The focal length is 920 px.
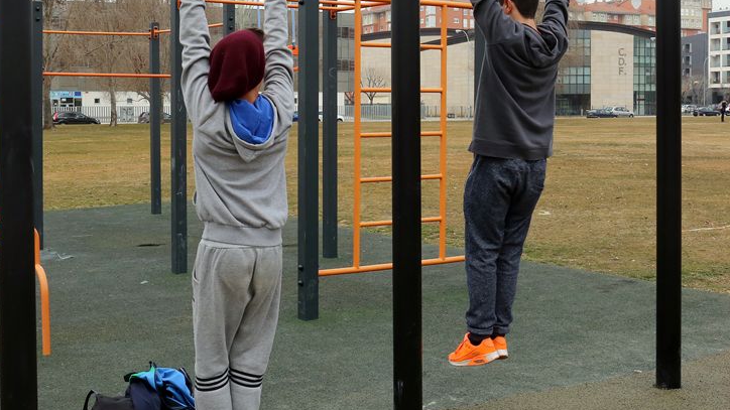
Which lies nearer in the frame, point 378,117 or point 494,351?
point 494,351

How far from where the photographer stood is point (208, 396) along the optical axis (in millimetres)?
3011

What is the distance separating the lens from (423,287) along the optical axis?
22.0ft

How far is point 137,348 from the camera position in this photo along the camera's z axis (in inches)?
197

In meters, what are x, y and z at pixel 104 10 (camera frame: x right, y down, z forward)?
(-11.81, -8.81, 40.79)

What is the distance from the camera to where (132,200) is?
13029mm

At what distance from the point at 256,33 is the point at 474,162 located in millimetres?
1140

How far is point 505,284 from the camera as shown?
3.79 m

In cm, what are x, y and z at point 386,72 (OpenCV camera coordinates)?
(160, -987, 6767)

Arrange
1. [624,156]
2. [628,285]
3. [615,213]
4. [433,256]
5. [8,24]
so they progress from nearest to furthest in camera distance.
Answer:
[8,24], [628,285], [433,256], [615,213], [624,156]

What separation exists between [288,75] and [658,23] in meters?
2.00

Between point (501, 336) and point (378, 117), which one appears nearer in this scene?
point (501, 336)

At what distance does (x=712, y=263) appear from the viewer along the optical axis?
26.1 feet

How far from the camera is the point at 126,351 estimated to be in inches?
195

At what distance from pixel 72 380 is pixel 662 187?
2925 millimetres

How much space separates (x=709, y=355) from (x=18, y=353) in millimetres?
3557

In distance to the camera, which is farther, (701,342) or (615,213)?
(615,213)

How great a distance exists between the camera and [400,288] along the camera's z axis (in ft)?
11.2

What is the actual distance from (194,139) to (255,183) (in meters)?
0.27

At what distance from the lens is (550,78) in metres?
3.75

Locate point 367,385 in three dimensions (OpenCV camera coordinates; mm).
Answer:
(10, 833, 4298)

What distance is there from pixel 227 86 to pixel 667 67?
230 cm

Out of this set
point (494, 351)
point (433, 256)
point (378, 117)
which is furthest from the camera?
point (378, 117)
